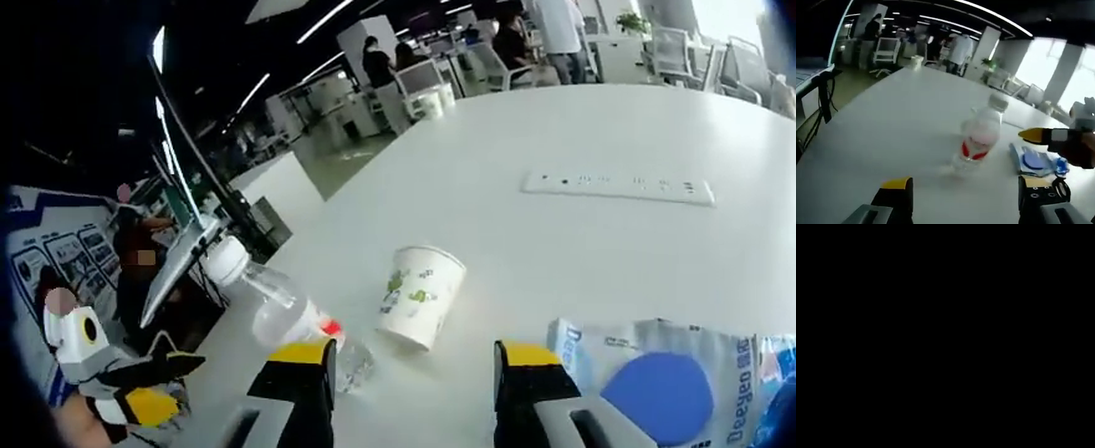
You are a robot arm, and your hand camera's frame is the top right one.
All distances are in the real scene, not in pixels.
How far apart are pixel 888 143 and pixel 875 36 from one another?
3.124 meters

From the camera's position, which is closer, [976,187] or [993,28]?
[976,187]

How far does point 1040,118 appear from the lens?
34.86 inches

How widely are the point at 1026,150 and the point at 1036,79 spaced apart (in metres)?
3.654

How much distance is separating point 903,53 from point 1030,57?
4.151 meters

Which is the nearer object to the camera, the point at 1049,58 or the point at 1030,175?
the point at 1030,175

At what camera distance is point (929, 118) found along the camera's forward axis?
0.397m

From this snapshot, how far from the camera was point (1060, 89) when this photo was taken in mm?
2021

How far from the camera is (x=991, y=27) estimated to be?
4.482m

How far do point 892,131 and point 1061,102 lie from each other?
3.111 m

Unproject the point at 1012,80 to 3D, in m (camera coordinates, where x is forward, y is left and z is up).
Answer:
(3.032, -1.751, 0.896)

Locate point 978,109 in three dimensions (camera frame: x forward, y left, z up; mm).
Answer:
(576, -148, 15)

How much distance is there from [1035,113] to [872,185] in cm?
124.7

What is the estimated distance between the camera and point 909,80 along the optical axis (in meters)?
0.648

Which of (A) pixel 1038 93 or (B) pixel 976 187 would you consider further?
(A) pixel 1038 93

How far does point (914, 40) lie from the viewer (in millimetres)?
3630

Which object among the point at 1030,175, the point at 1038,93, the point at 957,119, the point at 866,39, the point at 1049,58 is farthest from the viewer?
the point at 1049,58

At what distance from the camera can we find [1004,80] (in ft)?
10.109

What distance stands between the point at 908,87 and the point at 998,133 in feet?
1.532

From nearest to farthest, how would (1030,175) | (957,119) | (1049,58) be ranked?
(1030,175), (957,119), (1049,58)

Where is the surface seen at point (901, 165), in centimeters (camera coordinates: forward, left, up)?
(22.8, 9.0, -10.1)

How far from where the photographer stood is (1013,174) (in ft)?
0.915

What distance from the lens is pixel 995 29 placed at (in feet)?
14.760
